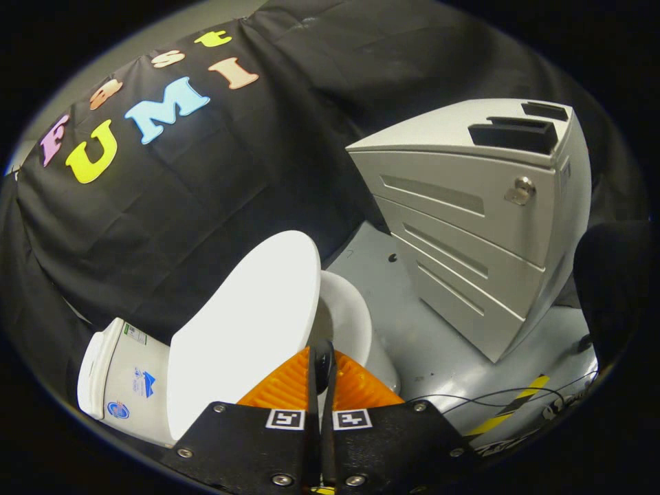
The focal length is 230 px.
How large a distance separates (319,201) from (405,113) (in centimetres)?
65.9

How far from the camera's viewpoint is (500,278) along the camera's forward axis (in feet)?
0.733

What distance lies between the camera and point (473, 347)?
0.446 meters

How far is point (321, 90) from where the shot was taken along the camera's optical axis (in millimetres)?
837

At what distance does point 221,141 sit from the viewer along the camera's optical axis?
0.825 m

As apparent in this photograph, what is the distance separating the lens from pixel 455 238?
283 mm

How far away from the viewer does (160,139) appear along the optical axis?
681 mm

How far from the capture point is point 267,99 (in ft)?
2.816

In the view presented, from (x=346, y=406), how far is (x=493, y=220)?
22.9 centimetres

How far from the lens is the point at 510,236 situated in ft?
0.571

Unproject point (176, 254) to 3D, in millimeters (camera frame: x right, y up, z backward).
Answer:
(-690, -26, -845)

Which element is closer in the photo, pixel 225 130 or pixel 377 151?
pixel 377 151

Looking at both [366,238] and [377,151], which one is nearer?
[377,151]

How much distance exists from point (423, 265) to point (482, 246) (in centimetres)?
23.4

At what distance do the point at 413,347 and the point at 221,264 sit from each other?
88.1 centimetres

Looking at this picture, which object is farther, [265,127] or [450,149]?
[265,127]

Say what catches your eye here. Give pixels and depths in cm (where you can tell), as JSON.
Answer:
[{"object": "floor", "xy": [429, 344], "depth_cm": 52.5}, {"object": "tank", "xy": [119, 378]}]

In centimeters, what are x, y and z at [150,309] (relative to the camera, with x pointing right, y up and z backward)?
(-88.5, -33.6, -80.5)
